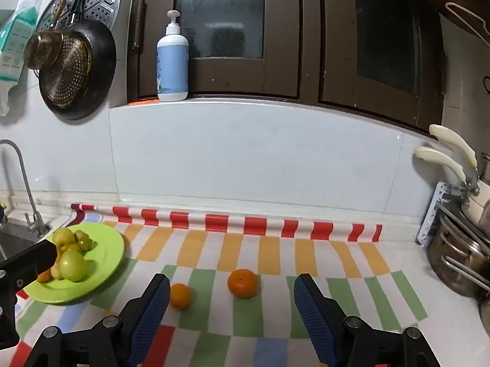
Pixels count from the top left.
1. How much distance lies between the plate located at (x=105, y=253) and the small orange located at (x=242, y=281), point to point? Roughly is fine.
About 25 cm.
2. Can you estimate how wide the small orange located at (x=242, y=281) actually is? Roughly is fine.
About 4 cm.
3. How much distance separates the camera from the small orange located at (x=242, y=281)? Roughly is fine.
About 29 cm.
